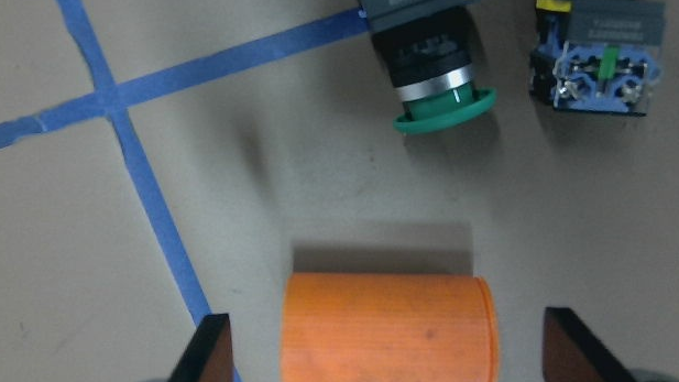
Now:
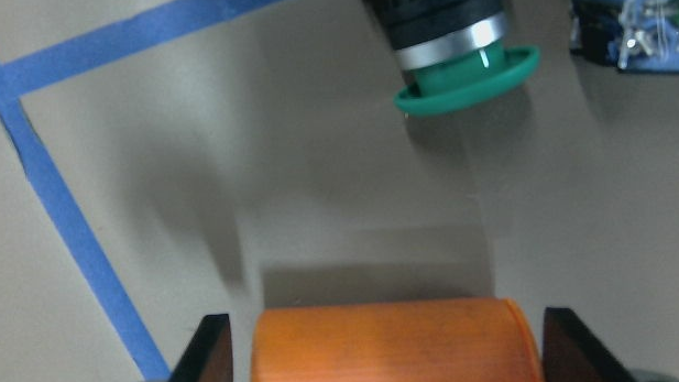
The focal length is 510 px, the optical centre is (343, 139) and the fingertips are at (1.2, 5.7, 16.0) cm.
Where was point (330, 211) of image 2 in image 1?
[346, 203]
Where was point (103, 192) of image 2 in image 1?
[180, 179]
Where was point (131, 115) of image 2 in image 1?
[205, 123]
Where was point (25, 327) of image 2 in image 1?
[112, 280]
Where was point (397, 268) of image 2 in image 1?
[396, 250]
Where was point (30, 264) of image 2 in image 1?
[121, 232]
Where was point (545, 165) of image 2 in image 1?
[511, 177]
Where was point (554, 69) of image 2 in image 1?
[517, 105]
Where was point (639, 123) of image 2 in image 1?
[585, 148]
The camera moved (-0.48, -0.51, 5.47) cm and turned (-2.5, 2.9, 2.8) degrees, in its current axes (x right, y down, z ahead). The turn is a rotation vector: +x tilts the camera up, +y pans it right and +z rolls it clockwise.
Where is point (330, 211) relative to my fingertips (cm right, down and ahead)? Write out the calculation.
Match in image 1: (346, 203)
Lens distortion: small
Corrected for the turn = (346, 203) rotated by (2.5, -2.9, -2.8) degrees = (323, 181)
Parallax in y = 181 - 211 = -30 px
Pixels from centre = 181 - 139 = 42 px
Depth = (focal length * move down - pixels from centre * move ahead) / parallax = (510 * (-0.51) - 42 * 5.47) / (-30) = (-260.1 - 229.74) / (-30) = -489.84 / (-30) = 16.3 cm
Right of the camera = (x - centre x) * depth / focal length = (330 - 343) * 16.3 / 510 = -0.4 cm
Down from the camera = (y - centre y) * depth / focal length = (211 - 139) * 16.3 / 510 = 2.3 cm
Offset = (right, down, depth) - fingertips = (-0.4, 2.3, 16.3) - (1.2, 5.7, 16.0) = (-1.6, -3.4, 0.3) cm
Between the fingers? no
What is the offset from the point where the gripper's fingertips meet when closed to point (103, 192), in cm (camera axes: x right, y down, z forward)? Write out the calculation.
Match in image 1: (180, 179)
Lens distortion: small
Corrected for the turn = (180, 179) rotated by (2.5, -2.9, -2.8) degrees = (153, 166)
Parallax in x = 153 - 103 = 50 px
Pixels from centre = 153 - 343 = -190 px
Depth = (focal length * move right - pixels from centre * move ahead) / parallax = (510 * (-0.48) - (-190) * 5.47) / 50 = (-244.8 - (-1039.3)) / 50 = 794.5 / 50 = 15.9 cm
Right of the camera = (x - centre x) * depth / focal length = (103 - 343) * 15.9 / 510 = -7.5 cm
Down from the camera = (y - centre y) * depth / focal length = (192 - 139) * 15.9 / 510 = 1.7 cm
Offset = (right, down, depth) - fingertips = (-7.5, 1.7, 15.9) - (1.2, 5.7, 16.0) = (-8.7, -4.0, -0.1) cm
Between the fingers? no
